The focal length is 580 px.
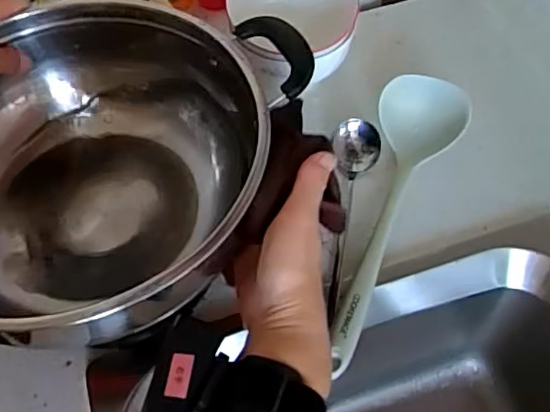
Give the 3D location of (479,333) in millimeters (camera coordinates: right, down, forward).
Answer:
(209, 130, 596)

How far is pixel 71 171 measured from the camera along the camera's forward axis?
19.31 inches

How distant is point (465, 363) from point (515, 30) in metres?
0.361

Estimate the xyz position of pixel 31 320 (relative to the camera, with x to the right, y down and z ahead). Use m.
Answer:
(-0.129, 0.061, 0.311)

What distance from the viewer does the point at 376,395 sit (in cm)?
60.7

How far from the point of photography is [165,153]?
0.486 metres

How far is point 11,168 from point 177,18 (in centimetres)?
18.9

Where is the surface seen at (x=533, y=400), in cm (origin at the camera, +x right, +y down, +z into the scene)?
(24.4, 18.3, 55.2)

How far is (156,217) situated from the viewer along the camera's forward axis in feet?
1.496

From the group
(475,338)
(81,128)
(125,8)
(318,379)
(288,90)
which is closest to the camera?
(318,379)

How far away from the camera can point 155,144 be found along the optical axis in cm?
49.3

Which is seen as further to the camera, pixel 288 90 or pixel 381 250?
pixel 381 250

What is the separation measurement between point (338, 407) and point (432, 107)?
0.315 metres

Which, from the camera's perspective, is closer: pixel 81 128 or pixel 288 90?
pixel 288 90

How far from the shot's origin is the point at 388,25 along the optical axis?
68.5 cm

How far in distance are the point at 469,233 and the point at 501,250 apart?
0.100 ft

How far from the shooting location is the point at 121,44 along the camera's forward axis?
48.7 centimetres

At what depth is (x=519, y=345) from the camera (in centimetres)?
56.1

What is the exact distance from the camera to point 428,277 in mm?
501

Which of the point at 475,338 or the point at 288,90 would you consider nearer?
the point at 288,90

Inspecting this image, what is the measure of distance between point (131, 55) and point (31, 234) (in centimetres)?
16.6

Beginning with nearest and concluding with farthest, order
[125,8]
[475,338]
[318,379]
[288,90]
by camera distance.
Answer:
[318,379] → [288,90] → [125,8] → [475,338]
